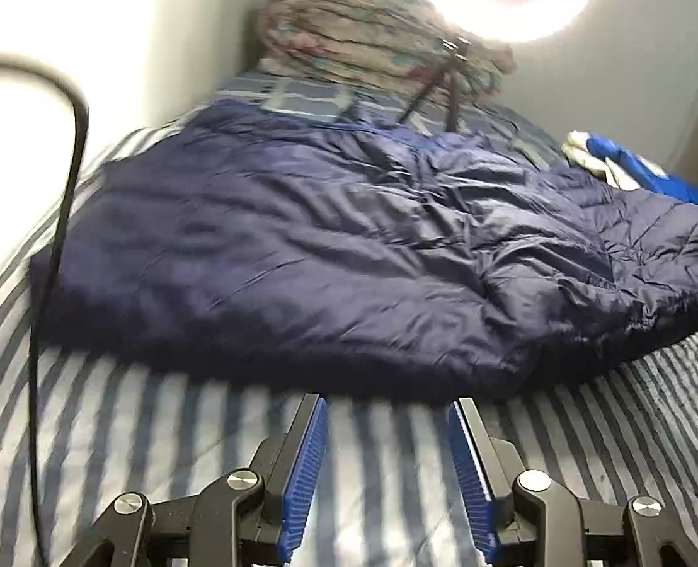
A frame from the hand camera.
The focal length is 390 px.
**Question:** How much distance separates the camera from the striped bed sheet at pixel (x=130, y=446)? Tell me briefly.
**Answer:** Close to 14 centimetres.

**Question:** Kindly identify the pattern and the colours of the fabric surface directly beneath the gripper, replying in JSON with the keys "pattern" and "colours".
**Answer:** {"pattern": "striped", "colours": ["white", "blue"]}

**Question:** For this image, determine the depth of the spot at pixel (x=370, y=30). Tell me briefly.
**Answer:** Around 89 centimetres.

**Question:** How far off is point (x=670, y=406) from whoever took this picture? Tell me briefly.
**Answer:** Maybe 20 centimetres.

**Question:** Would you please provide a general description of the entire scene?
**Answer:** A large, dark navy quilted item with a shiny surface is spread out over striped fabric, with the two jaws of a gripper in the foreground. Behind it are a stack of folded floral fabric, a bright light on a dark stand, and a bundle of blue and white cloth to the right. A thin black cable-like object curves down the left side of the view.

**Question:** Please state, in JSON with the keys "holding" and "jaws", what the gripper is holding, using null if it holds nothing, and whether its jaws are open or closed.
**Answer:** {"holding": null, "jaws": "open"}

